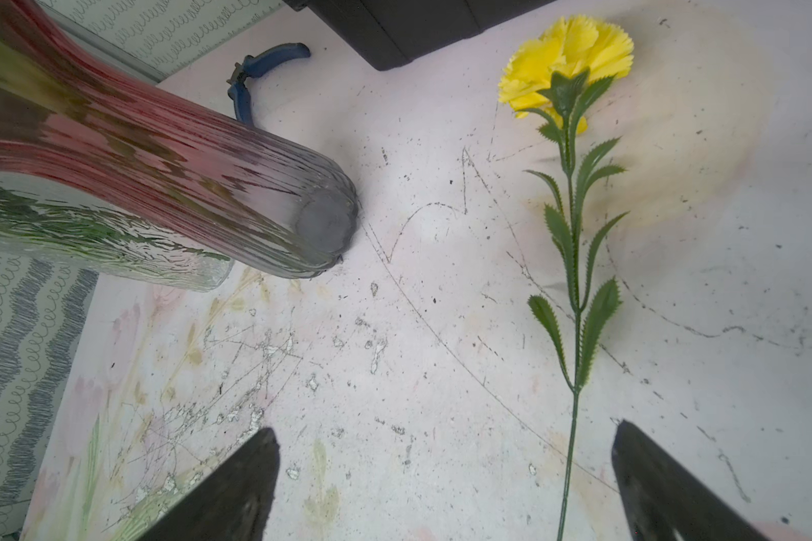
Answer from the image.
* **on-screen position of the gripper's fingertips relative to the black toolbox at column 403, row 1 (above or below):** below
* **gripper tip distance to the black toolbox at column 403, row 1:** 0.269 m
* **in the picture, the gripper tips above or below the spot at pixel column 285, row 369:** below
